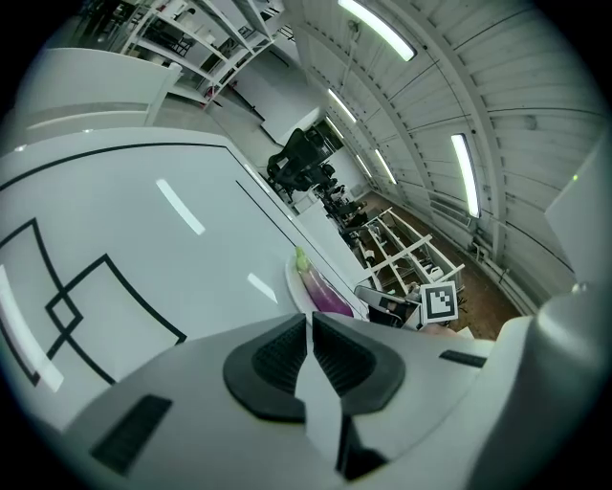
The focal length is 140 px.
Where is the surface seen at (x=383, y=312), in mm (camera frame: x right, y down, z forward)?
(151, 132, 244)

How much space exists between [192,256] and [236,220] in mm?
98

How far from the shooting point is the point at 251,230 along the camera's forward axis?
232 mm

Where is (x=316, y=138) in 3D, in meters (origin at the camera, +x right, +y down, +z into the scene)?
(0.137, -1.274, 1.504)

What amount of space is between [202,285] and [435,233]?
4.200 m

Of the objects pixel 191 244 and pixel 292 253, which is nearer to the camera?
pixel 191 244

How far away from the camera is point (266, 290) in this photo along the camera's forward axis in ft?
0.627

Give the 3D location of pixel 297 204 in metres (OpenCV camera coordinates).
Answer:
(-0.158, -0.818, 2.881)

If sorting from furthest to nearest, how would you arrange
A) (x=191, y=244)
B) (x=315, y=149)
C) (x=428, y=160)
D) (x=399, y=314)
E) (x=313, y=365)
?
(x=428, y=160)
(x=315, y=149)
(x=399, y=314)
(x=313, y=365)
(x=191, y=244)

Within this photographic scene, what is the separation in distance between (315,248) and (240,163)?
30.2cm

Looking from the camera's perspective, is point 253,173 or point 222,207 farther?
point 253,173

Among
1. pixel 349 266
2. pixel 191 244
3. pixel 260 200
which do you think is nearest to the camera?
pixel 191 244

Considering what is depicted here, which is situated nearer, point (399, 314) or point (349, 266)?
point (399, 314)

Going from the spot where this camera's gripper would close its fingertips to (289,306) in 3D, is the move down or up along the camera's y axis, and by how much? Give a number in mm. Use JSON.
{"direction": "down", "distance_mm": 42}

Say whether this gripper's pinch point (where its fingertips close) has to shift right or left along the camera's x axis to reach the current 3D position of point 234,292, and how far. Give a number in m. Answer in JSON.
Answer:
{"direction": "left", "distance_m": 0.089}

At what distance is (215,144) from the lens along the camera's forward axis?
0.856 feet

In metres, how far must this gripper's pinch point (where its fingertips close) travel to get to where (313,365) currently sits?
0.139

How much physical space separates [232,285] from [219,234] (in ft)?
0.227

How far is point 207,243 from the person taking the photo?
0.152m

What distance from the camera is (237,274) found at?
0.167m

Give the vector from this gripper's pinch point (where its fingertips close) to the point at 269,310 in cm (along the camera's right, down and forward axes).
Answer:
(-5.5, 3.3, 6.6)

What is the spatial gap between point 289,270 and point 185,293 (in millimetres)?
166

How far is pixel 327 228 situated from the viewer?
19.02 inches

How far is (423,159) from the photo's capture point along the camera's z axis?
7.664 feet

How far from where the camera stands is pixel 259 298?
174 mm

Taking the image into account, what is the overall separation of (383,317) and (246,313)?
9.92 inches

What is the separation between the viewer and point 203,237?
0.493 ft
